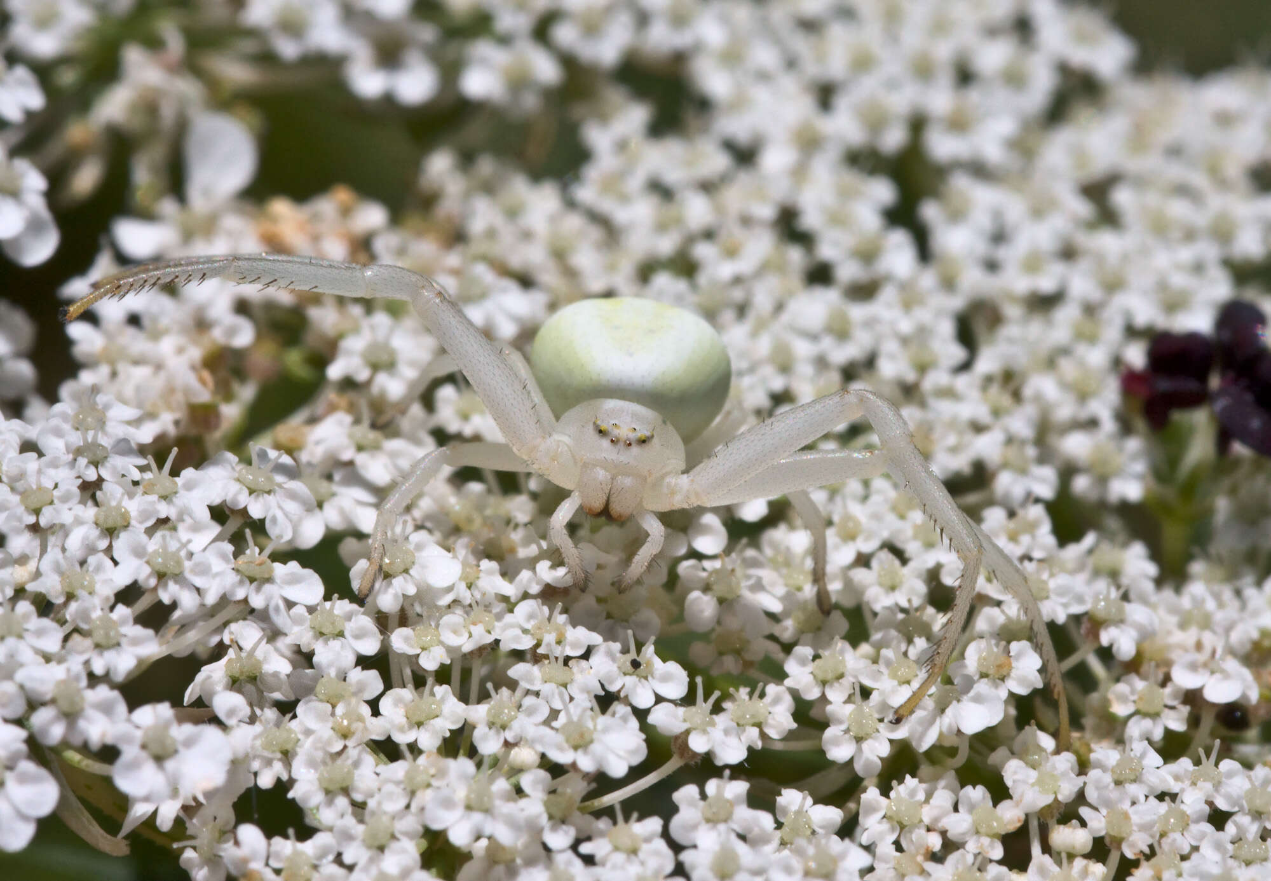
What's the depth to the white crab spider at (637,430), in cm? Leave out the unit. 5.2
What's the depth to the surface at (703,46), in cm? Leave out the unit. 7.0
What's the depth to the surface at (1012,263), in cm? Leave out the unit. 6.5
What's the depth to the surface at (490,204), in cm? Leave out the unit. 6.5
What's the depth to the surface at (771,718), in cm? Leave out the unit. 5.0
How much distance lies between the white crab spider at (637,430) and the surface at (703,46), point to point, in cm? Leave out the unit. 2.3
